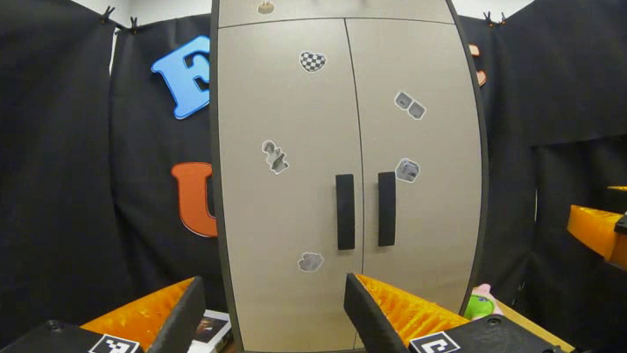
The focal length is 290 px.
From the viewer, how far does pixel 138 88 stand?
33.77 inches

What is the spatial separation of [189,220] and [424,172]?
777mm

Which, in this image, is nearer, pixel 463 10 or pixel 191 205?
pixel 191 205

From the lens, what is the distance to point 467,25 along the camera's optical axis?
916mm

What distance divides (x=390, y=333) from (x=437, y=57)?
1.793 ft

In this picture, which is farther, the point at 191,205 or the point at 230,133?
the point at 191,205

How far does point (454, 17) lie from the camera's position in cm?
45.0

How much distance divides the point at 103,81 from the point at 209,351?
106.4cm

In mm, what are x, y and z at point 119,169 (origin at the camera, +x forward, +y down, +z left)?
(850, -18, 706)

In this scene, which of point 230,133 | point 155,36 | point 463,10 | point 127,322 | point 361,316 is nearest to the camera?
point 127,322

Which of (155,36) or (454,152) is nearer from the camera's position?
(454,152)

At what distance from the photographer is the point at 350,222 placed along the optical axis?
0.47 m

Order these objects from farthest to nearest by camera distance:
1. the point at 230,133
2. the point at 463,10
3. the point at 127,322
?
the point at 463,10
the point at 230,133
the point at 127,322

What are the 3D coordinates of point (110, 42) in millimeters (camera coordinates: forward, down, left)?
(758, -589, 774)

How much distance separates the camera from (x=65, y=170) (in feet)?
2.01

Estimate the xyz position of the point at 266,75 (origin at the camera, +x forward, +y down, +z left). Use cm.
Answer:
(45.7, -20.0, 7.9)

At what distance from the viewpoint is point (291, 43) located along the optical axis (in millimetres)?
458

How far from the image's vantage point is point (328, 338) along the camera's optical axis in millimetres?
516

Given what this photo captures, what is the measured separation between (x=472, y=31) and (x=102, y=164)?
159.1cm

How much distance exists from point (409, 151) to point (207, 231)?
29.05 inches

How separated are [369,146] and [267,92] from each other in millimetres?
207

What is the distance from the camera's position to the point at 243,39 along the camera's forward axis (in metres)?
0.45

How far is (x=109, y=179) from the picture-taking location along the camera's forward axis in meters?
0.81
